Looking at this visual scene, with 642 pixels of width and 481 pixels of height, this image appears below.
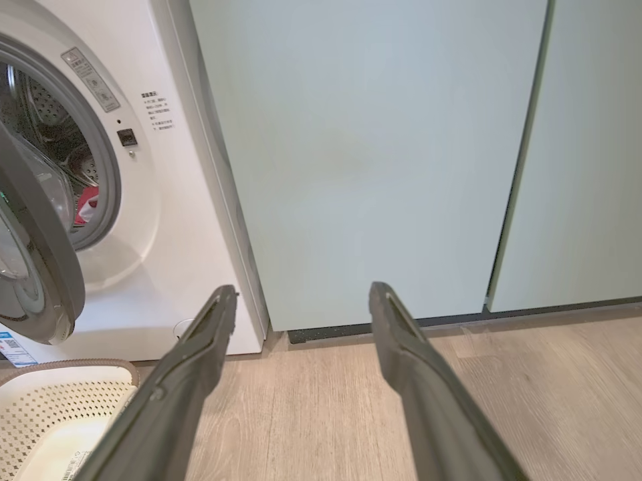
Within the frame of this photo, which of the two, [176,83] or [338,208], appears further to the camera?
[338,208]

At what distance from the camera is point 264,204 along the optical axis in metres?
0.491

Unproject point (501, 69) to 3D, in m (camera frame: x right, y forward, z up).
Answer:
(0.226, 0.415, 0.215)

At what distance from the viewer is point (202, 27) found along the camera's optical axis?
1.188 ft

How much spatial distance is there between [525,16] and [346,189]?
0.974 feet

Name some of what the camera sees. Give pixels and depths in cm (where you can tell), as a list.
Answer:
- clothes [85,200]
- basket [39,408]: 55.1 cm
- washing machine door [17,220]

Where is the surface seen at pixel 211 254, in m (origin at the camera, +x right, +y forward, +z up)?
(-0.182, 0.530, -0.025)

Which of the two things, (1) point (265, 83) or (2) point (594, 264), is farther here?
(2) point (594, 264)

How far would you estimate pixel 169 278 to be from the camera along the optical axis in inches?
21.84

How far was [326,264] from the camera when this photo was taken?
56.1 centimetres

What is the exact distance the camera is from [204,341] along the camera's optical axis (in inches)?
3.06

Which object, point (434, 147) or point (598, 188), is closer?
point (434, 147)

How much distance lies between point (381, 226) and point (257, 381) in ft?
1.298

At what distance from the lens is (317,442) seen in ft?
1.758

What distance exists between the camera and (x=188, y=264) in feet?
1.770

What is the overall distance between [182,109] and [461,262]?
0.500 metres

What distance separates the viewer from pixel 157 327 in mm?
622

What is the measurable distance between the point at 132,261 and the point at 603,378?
0.862 m
